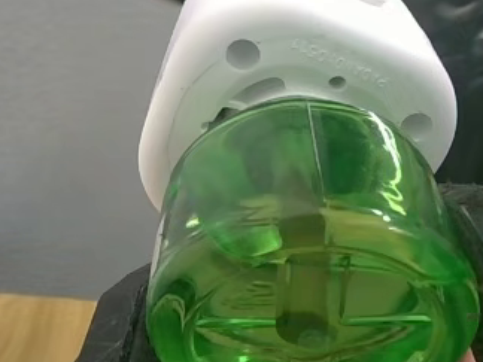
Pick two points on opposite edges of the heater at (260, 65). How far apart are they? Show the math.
True size ≈ 5.0 cm
Endpoints: (156, 80), (428, 42)
Apparent size = √((428 - 156)² + (80 - 42)²) = 275 px
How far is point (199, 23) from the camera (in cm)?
9.8
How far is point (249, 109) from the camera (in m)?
0.092
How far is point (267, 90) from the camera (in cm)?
10.0
